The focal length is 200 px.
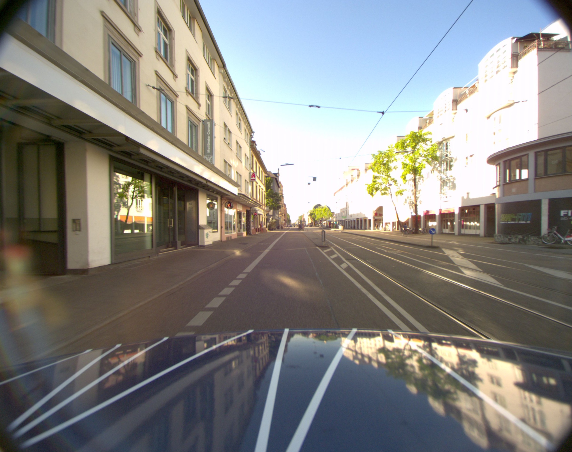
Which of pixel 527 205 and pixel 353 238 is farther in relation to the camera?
pixel 353 238

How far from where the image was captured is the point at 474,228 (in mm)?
26085

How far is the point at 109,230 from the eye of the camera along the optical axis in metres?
6.04

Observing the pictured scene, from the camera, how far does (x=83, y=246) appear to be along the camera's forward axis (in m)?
5.40

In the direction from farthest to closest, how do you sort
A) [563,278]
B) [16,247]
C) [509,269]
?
[509,269] → [563,278] → [16,247]

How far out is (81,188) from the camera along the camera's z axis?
17.5 ft

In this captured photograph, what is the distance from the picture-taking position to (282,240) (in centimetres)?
1950

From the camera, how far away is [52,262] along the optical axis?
17.7 ft

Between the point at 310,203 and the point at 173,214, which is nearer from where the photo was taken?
the point at 173,214

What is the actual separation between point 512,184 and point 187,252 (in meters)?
21.8

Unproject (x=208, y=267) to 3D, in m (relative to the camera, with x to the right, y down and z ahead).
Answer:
(-3.00, 1.49, 7.70)

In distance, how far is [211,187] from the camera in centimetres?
1062

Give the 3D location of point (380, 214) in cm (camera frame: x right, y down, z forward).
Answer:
(2383, -338, 5107)

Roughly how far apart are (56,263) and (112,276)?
121 cm

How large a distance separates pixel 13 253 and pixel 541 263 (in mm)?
18310

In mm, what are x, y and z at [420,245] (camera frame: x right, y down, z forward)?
(9420, 1207, 14230)

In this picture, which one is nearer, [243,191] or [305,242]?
[305,242]

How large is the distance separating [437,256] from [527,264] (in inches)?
117

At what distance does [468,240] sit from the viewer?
19.1 metres

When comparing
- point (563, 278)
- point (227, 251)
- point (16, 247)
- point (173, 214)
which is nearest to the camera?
point (16, 247)

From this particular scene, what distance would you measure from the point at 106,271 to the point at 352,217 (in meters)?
68.8

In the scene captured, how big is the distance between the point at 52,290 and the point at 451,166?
3596 centimetres

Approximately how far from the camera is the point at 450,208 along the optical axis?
85.1ft
